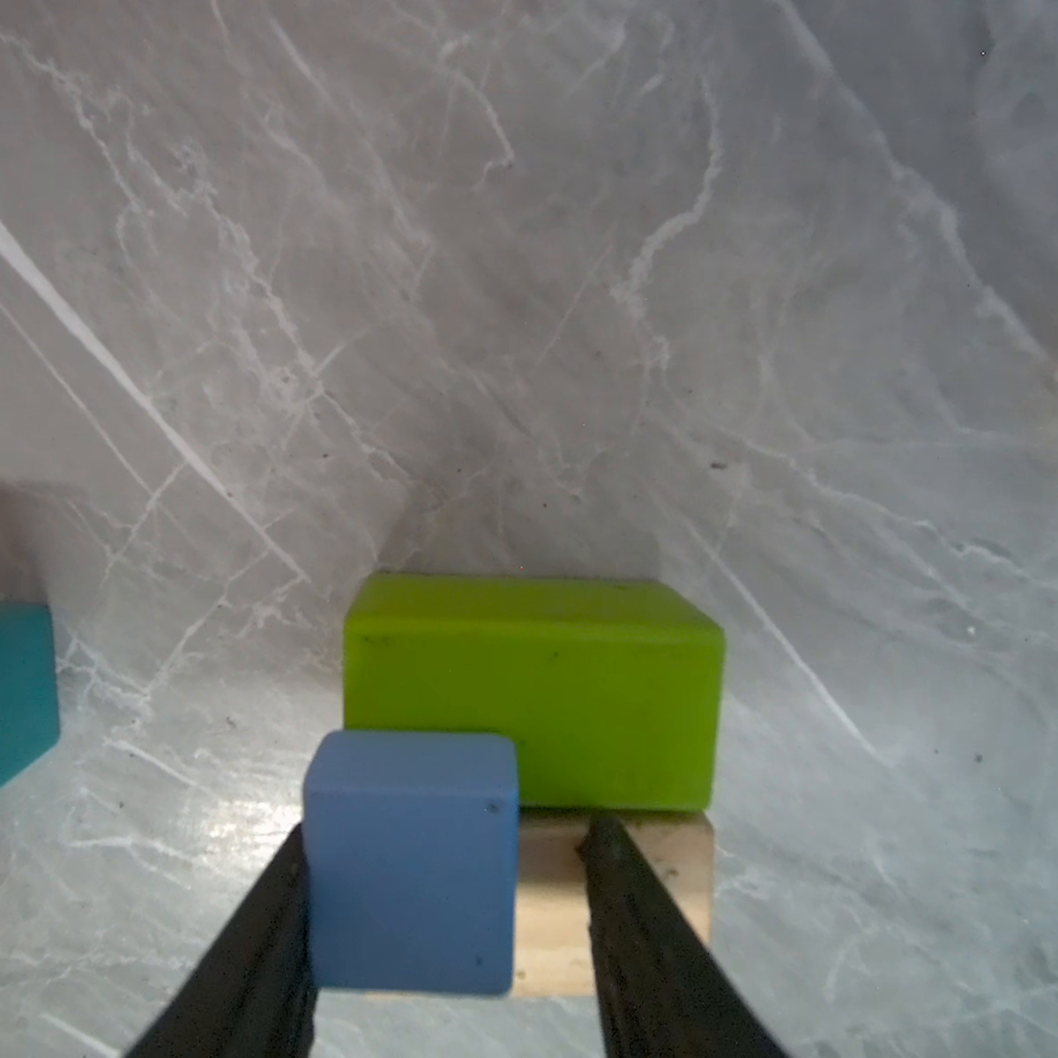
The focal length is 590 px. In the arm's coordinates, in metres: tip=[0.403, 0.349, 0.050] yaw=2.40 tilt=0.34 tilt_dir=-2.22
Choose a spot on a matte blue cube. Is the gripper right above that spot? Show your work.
Matte blue cube: at (410, 860)
Where the gripper would land: (452, 852)
Error right in the picture ≈ -0.005 m
Error up in the picture ≈ 0.009 m
Picture right, in the arm's axes = (cos(yaw), sin(yaw)) = (cos(2.40), sin(2.40)) = (-0.737, 0.675)
Picture up, in the arm's axes = (-sin(yaw), cos(yaw)) = (-0.675, -0.737)
Move = error right × picture right + error up × picture up = -0.005 × (-0.737, 0.675) + 0.009 × (-0.675, -0.737) = (-0.002, -0.010) m
Target = tip + move = (0.403, 0.349) + (-0.002, -0.010) = (0.401, 0.339) m
Distance to move = √((-0.002)² + (-0.010)²) = 0.010 m
Lined up (within 0.02 m)? 0.010 < 0.02, so yes
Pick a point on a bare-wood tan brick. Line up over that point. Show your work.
Bare-wood tan brick: at (551, 906)
Where the gripper would land: (452, 852)
Error right in the picture ≈ 0.016 m
Error up in the picture ≈ -0.011 m
Picture right, in the arm's axes = (cos(yaw), sin(yaw)) = (cos(2.40), sin(2.40)) = (-0.737, 0.675)
Picture up, in the arm's axes = (-sin(yaw), cos(yaw)) = (-0.675, -0.737)
Move = error right × picture right + error up × picture up = 0.016 × (-0.737, 0.675) + (-0.011) × (-0.675, -0.737) = (-0.004, 0.019) m
Target = tip + move = (0.403, 0.349) + (-0.004, 0.019) = (0.399, 0.368) m
Distance to move = √((-0.004)² + 0.019²) = 0.019 m
Lined up to begin with (within 0.02 m)? 0.019 < 0.02, so yes
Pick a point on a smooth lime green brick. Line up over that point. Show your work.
Smooth lime green brick: at (533, 697)
Where the gripper would land: (452, 852)
Error right in the picture ≈ 0.012 m
Error up in the picture ≈ 0.024 m
Picture right, in the arm's axes = (cos(yaw), sin(yaw)) = (cos(2.40), sin(2.40)) = (-0.737, 0.675)
Picture up, in the arm's axes = (-sin(yaw), cos(yaw)) = (-0.675, -0.737)
Move = error right × picture right + error up × picture up = 0.012 × (-0.737, 0.675) + 0.024 × (-0.675, -0.737) = (-0.025, -0.010) m
Target = tip + move = (0.403, 0.349) + (-0.025, -0.010) = (0.378, 0.339) m
Distance to move = √((-0.025)² + (-0.010)²) = 0.027 m
Lined up to begin with (within 0.02 m)? 0.027 ≥ 0.02, so no
